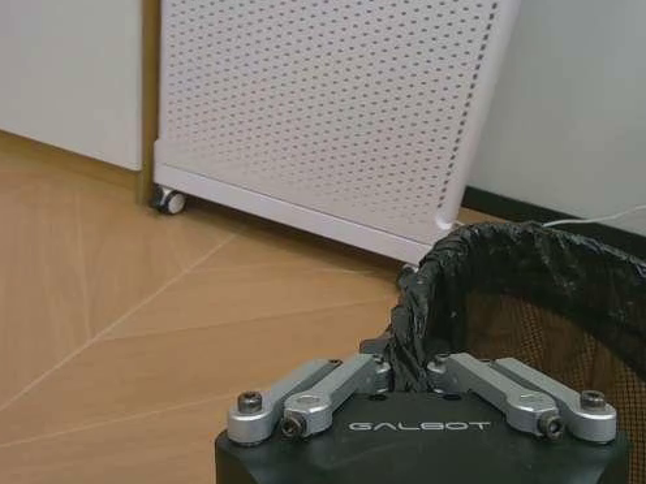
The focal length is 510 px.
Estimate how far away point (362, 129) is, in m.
0.81
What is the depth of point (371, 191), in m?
0.85
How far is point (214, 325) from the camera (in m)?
0.73
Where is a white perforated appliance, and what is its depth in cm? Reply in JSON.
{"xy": [332, 42], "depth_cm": 77.7}
